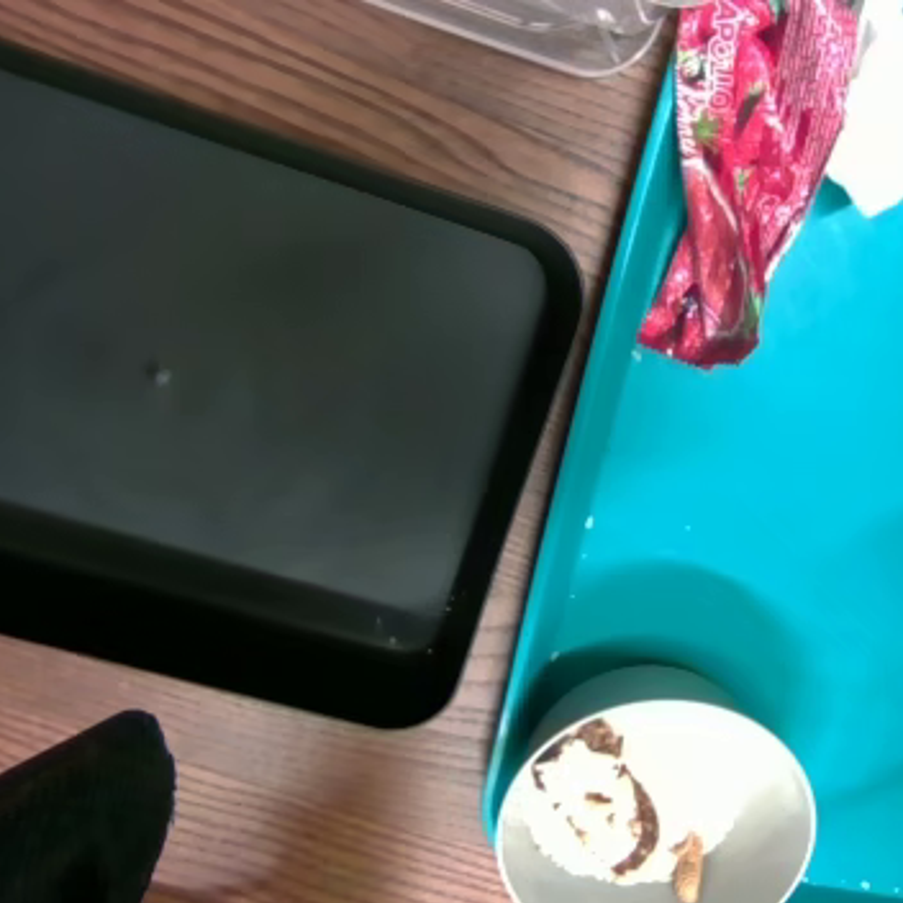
[request] How far off are the gripper fingertips from the black tray @ column 155, row 355?
[reply] 0.259 meters
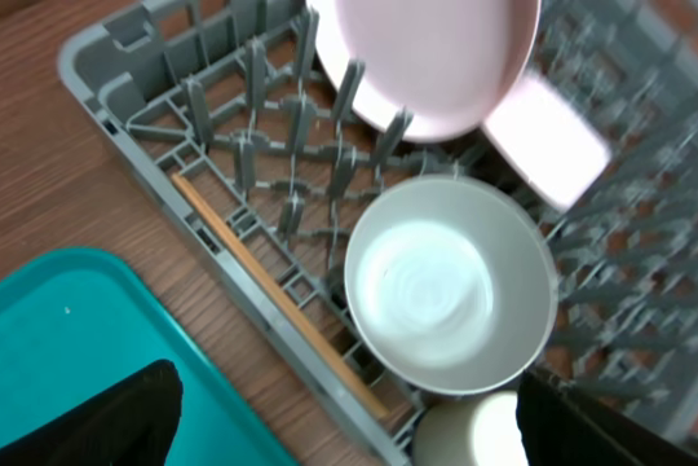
[request] How far off are the gripper fingertips from the teal tray @ column 70, row 325?
[reply] 0.297 meters
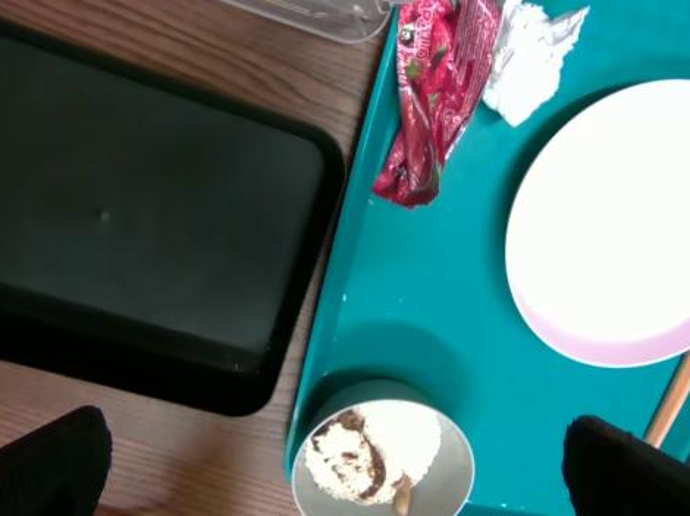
[request] How far off are the gripper fingertips from the black tray @ column 104, row 204?
[reply] 0.258 meters
